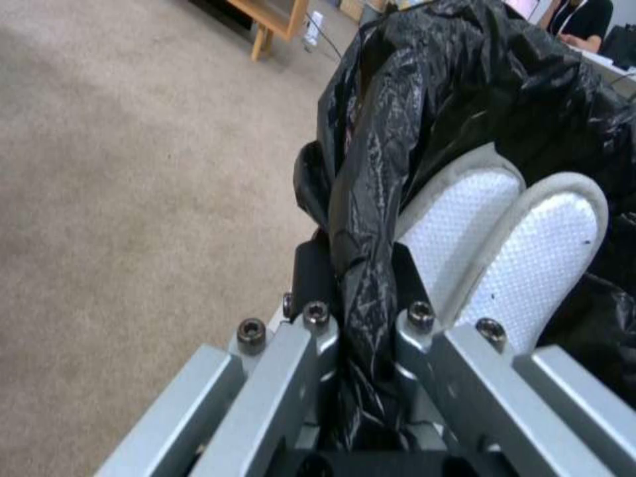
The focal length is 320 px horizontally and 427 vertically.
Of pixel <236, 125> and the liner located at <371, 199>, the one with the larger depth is pixel <236, 125>.
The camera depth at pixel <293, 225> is 96cm.
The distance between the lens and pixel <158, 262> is 68cm.
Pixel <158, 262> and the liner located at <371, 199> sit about 67cm from each other.
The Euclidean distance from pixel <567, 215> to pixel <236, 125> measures 111cm.
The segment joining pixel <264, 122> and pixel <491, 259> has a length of 119cm.
